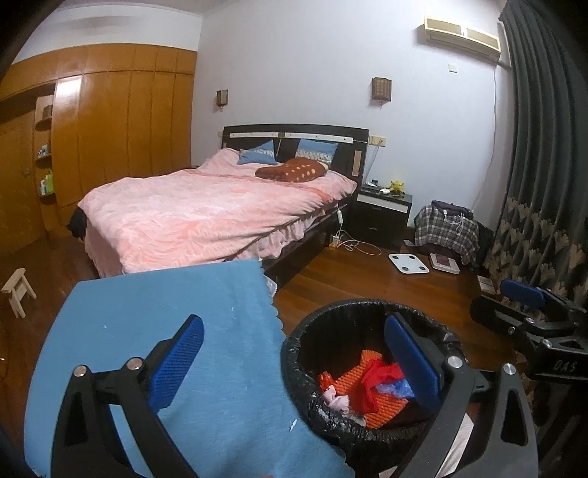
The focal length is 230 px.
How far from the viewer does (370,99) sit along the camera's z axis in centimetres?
174.3

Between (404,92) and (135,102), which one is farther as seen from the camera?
(135,102)

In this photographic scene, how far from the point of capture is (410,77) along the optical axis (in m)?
1.446

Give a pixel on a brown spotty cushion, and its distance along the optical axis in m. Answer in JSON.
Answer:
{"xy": [291, 170], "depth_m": 1.681}

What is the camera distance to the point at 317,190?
151.6 cm

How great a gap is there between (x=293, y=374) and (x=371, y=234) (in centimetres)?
177.2

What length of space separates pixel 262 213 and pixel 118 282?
0.719 m

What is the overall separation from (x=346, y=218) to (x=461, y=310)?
1.225 metres

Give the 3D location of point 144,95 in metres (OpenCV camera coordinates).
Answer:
(-2.075, -2.159, 2.030)

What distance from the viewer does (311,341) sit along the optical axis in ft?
1.334

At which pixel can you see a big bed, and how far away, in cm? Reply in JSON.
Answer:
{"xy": [219, 213], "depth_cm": 92.6}

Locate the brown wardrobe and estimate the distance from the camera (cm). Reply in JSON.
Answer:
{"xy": [122, 125], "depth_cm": 197.3}

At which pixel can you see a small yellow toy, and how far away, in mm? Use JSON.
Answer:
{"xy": [397, 186], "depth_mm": 1857}

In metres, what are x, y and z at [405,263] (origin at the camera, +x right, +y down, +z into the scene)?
(0.889, 0.104, 1.645)

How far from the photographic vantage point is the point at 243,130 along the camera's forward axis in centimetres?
252.2

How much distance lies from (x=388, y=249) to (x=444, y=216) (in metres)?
0.597

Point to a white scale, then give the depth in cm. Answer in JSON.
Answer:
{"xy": [409, 264], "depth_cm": 163.6}

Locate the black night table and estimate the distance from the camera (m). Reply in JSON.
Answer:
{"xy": [383, 213], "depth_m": 1.767}

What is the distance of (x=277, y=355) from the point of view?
358 millimetres

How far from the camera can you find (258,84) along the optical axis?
7.264 feet

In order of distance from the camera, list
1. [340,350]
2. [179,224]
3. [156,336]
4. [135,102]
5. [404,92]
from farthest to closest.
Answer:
1. [135,102]
2. [404,92]
3. [179,224]
4. [340,350]
5. [156,336]

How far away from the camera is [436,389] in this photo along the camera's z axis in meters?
0.061

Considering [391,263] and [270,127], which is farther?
[270,127]
